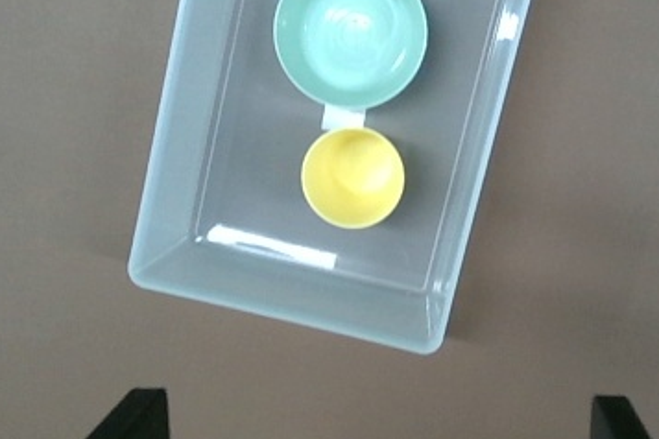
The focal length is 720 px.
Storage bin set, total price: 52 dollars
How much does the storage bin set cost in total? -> The storage bin set costs 52 dollars.
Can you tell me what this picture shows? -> A translucent plastic tray holding round, cup-like containers sits on a plain brownish surface, with two dark gripper tips at the bottom edge.
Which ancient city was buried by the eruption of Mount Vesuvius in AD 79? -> Pompeii was buried by the eruption of Mount Vesuvius in AD 79.
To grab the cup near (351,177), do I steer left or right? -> Looks like left.
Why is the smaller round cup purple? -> The smaller round cup is actually yellow, not purple.
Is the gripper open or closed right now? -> It looks open.
